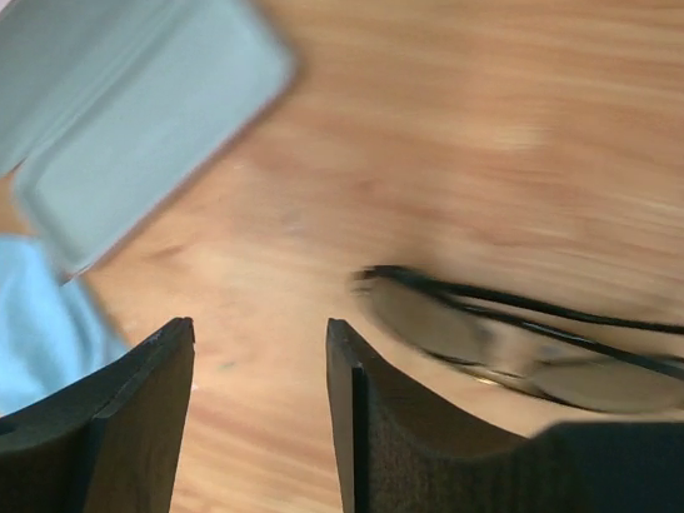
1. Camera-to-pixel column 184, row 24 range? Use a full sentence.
From the lens, pixel column 184, row 24 is about 26.8 centimetres away.
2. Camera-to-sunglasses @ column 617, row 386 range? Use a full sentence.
From the lens, the sunglasses @ column 617, row 386 are about 24.4 centimetres away.
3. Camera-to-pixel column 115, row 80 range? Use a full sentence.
From the lens, pixel column 115, row 80 is about 27.5 centimetres away.
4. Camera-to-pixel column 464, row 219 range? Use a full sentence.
From the lens, pixel column 464, row 219 is about 25.2 centimetres away.
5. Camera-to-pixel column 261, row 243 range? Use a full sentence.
From the lens, pixel column 261, row 243 is about 26.8 centimetres away.
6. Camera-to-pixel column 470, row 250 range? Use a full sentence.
From the lens, pixel column 470, row 250 is about 25.2 centimetres away.
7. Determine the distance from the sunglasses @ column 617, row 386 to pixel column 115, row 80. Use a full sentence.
Measured in 3D, the distance from the sunglasses @ column 617, row 386 to pixel column 115, row 80 is 28.3 centimetres.
